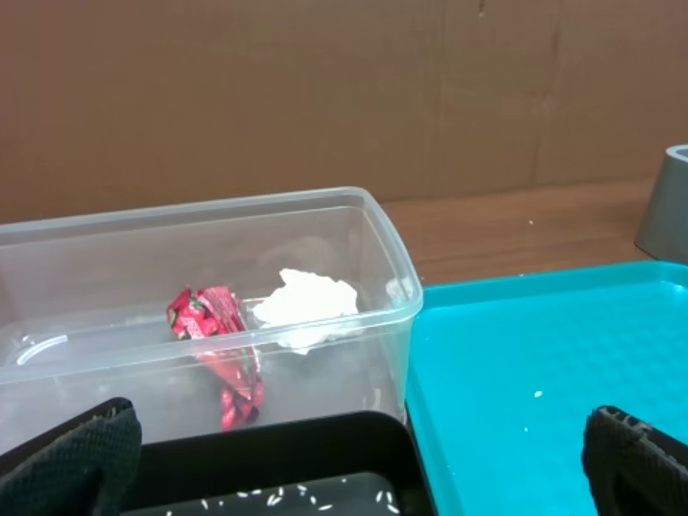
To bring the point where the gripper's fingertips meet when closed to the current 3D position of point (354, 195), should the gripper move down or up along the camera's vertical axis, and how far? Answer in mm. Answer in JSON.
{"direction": "up", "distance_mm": 85}

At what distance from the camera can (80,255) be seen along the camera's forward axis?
0.38 m

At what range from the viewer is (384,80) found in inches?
21.83

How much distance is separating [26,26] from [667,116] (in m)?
0.79

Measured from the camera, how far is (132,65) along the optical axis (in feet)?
1.71

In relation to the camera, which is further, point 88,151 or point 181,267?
point 88,151

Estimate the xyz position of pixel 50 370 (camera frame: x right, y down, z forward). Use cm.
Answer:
(-13.7, 5.2, 22.1)

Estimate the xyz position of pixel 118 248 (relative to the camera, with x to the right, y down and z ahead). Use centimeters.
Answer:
(-18.1, -0.8, 38.2)

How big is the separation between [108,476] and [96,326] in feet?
1.19

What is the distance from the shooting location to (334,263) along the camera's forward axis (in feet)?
1.37

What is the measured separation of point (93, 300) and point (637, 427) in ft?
1.36

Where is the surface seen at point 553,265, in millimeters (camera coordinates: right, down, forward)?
(212, 8, 461)

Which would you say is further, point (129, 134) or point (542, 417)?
point (129, 134)

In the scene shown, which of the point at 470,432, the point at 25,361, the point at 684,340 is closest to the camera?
the point at 470,432

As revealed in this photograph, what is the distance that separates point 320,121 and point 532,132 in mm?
280

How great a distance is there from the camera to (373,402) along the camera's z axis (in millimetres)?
266

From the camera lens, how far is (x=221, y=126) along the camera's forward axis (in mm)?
564

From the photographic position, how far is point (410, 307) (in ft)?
0.79

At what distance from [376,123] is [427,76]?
8.3cm

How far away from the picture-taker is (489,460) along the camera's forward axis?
27.3 cm

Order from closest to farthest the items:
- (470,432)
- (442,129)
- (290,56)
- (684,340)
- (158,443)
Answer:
(158,443) < (470,432) < (684,340) < (290,56) < (442,129)

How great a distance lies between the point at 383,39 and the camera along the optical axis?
0.53 metres

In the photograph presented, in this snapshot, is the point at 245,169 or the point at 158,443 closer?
the point at 158,443

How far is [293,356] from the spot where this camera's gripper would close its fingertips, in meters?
0.15

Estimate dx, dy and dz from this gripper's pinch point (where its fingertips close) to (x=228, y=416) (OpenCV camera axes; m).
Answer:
(-0.065, 0.051, 0.157)

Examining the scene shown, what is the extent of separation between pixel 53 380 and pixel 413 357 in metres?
0.23

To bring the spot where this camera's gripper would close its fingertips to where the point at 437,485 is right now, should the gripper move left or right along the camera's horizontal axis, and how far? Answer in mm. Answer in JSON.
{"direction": "right", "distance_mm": 49}
